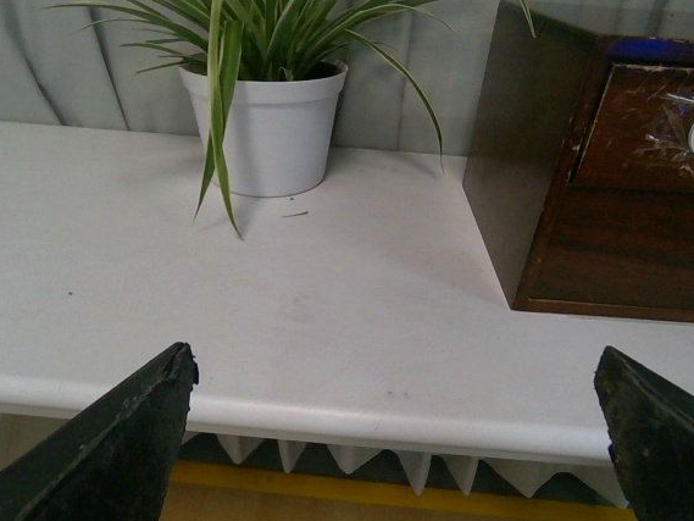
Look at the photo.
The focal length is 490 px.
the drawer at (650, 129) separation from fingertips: 30.5 centimetres
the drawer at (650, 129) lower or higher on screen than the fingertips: higher
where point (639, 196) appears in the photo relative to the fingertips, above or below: above
